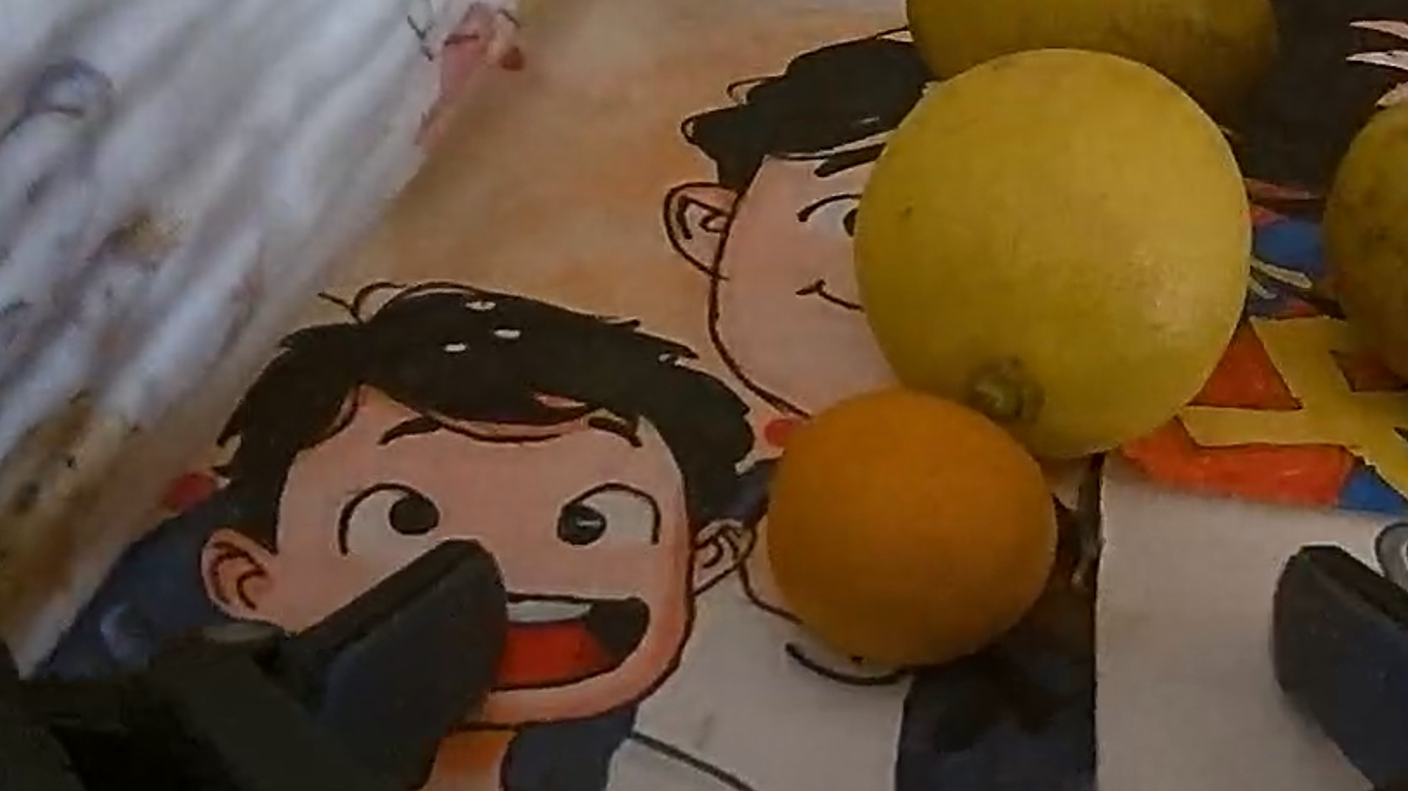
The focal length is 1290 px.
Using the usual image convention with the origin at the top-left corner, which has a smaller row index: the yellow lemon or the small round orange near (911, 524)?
the yellow lemon
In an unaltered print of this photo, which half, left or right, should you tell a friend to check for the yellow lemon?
right
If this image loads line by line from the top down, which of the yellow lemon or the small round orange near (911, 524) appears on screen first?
the yellow lemon
